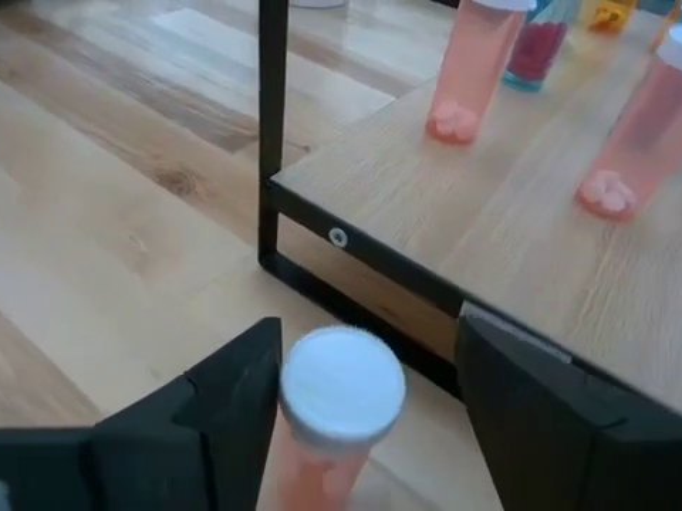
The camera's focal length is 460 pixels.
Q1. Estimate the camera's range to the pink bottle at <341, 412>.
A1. Roughly 0.089 m.

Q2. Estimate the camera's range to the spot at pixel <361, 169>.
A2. Roughly 0.201 m.

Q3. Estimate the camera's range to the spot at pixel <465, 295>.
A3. Roughly 0.150 m.

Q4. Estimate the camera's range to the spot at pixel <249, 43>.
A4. Roughly 0.400 m.

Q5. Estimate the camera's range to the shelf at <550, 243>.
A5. Roughly 0.183 m.

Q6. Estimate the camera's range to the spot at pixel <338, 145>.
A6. Roughly 0.213 m.

